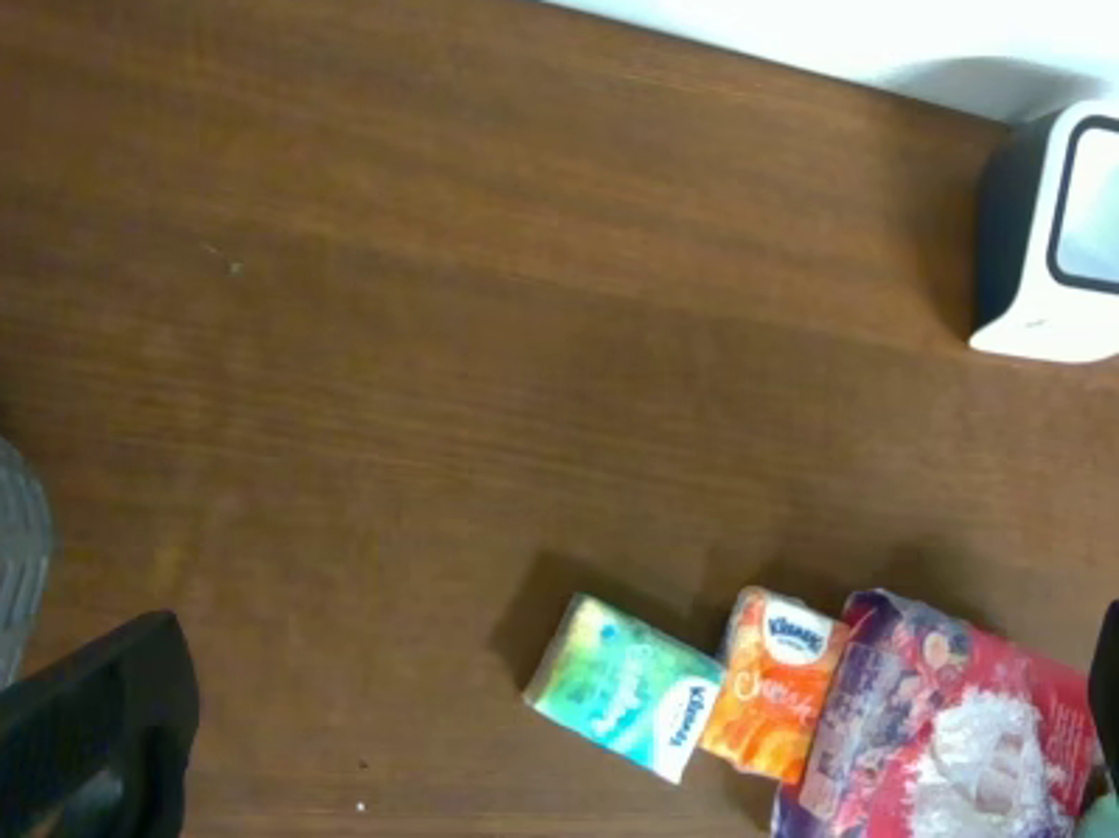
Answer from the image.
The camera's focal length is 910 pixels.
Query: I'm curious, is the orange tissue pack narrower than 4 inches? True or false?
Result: true
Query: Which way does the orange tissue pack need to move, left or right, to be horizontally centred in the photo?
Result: left
